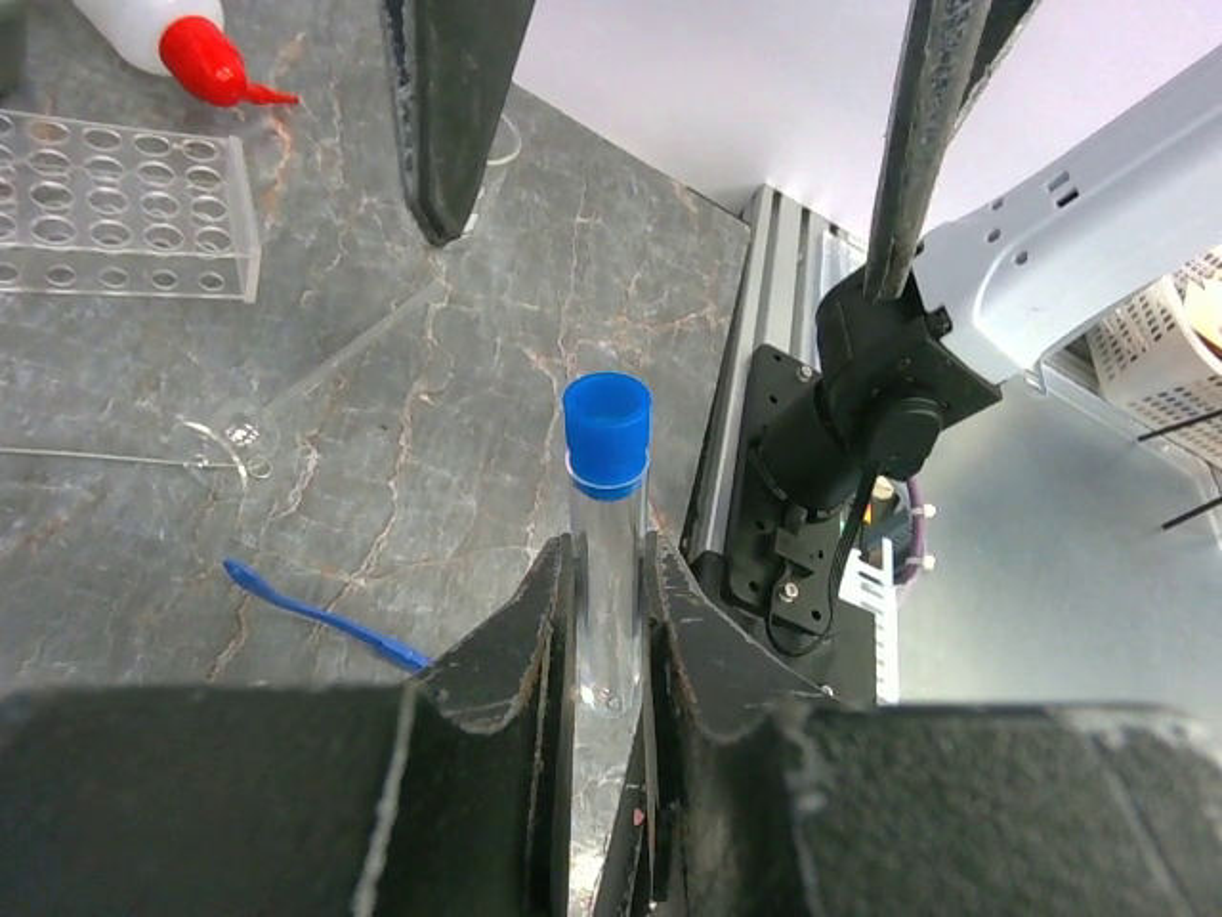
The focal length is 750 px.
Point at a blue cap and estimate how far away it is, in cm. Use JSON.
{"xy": [608, 425], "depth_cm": 10.2}
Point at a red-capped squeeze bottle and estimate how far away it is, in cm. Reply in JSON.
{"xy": [188, 48], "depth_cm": 37.0}
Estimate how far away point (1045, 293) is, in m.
0.302
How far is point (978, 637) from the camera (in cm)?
46.3
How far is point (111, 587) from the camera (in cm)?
26.9
